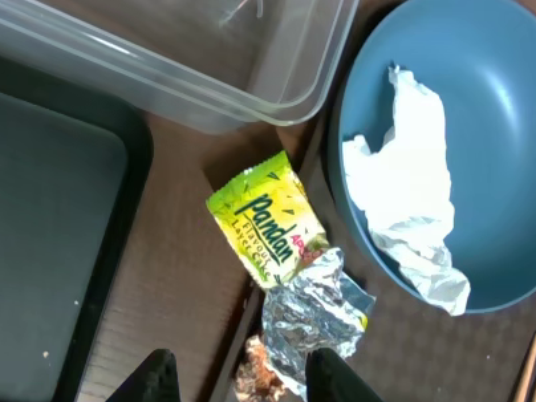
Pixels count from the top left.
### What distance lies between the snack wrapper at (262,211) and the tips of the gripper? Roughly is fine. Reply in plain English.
Looks like 157 millimeters.

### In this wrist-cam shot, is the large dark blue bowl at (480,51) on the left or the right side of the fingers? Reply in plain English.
Right, I think.

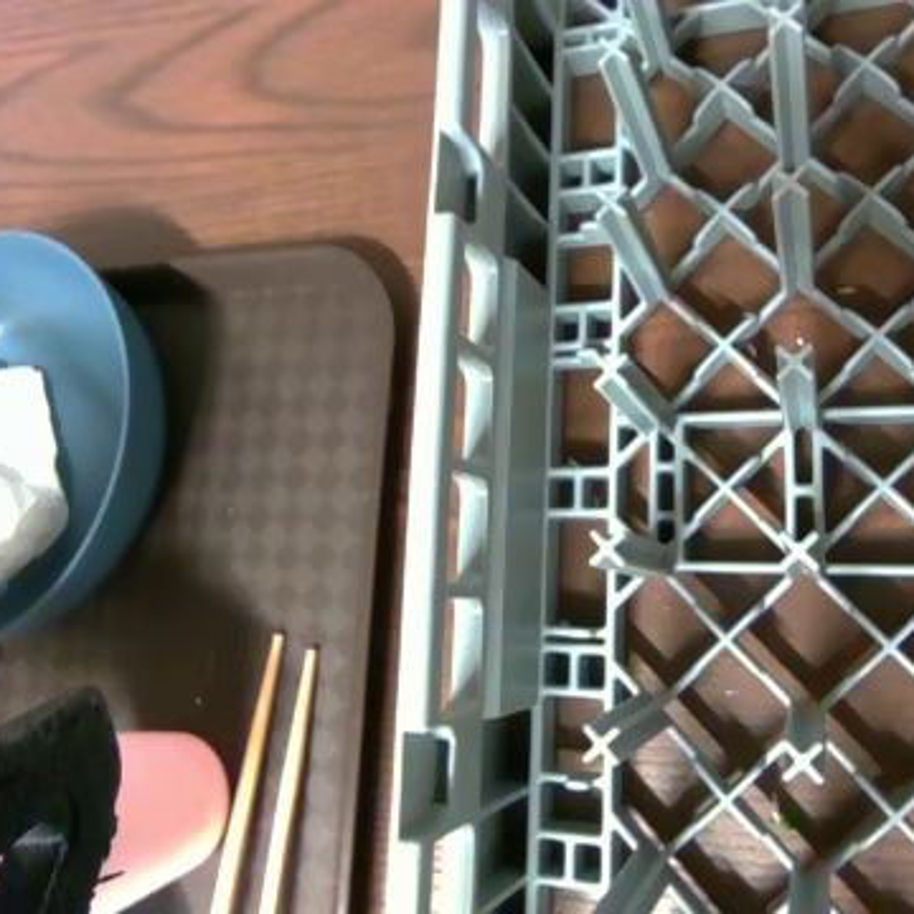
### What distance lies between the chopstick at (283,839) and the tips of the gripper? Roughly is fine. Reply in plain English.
Looks like 302 millimeters.

